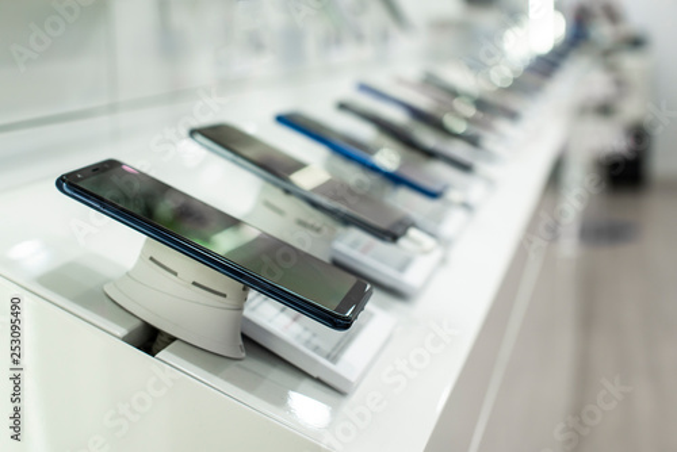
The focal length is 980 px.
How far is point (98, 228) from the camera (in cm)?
50.2
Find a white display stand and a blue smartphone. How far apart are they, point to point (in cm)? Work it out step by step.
White display stand: at (183, 299), depth: about 44.5 cm
Blue smartphone: at (220, 241), depth: about 44.3 cm
Gap across the image: about 3.1 cm
Depth gap = 44.5 - 44.3 = 0.2 cm
Total distance = sqrt(gap across the image^2 + depth gap^2) = sqrt(3.1^2 + 0.2^2) = 3.1 cm
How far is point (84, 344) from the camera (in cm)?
43.3
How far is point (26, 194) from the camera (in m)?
0.504
